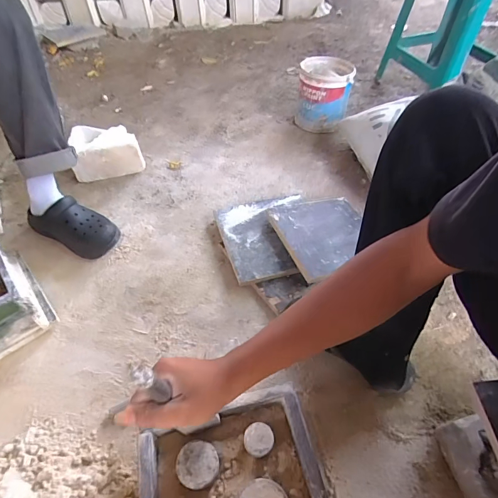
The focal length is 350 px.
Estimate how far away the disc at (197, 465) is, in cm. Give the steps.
Edges: (197, 440), (197, 490)
Physical span ≈ 7.3 cm
Span in the image = 490 - 440 = 50 px
Distance = focal length * physical span / span in the image = 350 * 7.3 / 50 = 51.1 cm
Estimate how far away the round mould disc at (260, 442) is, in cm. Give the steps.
Edges: (258, 421), (258, 458)
Physical span ≈ 5.4 cm
Span in the image = 458 - 421 = 37 px
Distance = focal length * physical span / span in the image = 350 * 5.4 / 37 = 51.1 cm
